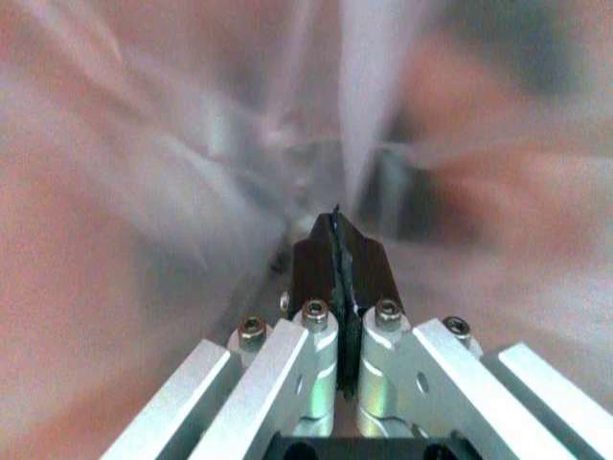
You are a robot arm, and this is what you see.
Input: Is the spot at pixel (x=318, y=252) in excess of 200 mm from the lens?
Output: No.
